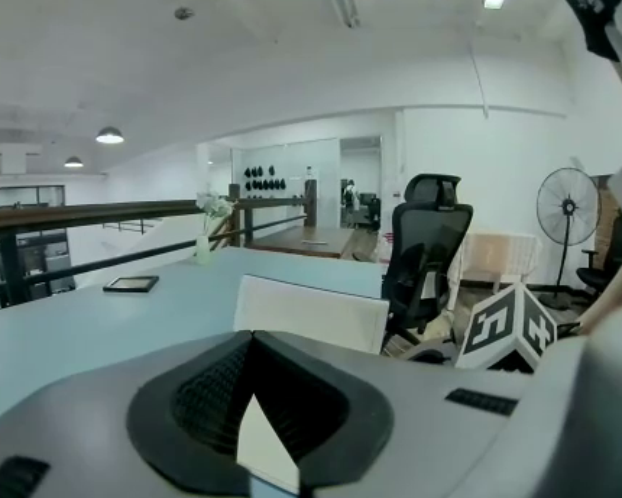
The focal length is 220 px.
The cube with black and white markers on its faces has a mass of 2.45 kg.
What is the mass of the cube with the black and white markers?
2.45 kg
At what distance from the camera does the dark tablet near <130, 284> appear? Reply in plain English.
I'd estimate 1.7 ft.
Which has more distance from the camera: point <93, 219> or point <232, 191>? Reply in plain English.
The more distant is point <232, 191>.
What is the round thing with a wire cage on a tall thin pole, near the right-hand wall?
A standing fan
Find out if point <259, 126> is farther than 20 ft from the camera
No
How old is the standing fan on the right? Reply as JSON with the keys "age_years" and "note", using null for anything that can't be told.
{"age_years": null, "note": "The fan's age can't be told from the photo."}
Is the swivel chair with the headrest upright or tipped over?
Upright
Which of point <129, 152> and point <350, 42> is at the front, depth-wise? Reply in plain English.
Going with point <350, 42>.
